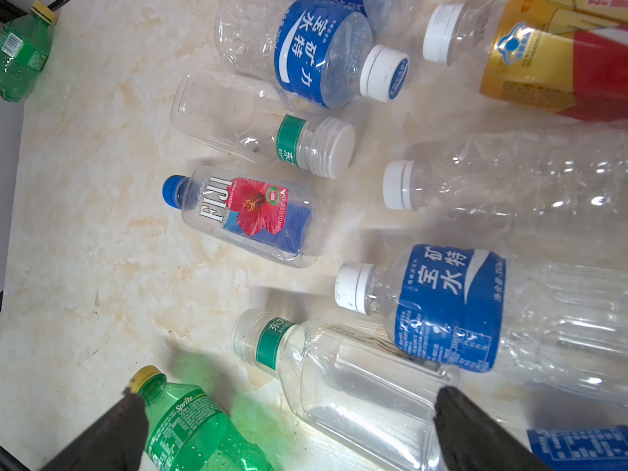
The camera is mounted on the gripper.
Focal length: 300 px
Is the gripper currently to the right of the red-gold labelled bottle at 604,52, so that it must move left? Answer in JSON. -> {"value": false}
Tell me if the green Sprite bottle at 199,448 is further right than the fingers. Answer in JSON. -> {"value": false}
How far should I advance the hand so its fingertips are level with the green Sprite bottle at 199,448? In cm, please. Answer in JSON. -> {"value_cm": 7.6}
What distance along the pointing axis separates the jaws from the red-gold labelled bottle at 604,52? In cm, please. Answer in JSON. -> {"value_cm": 9.5}
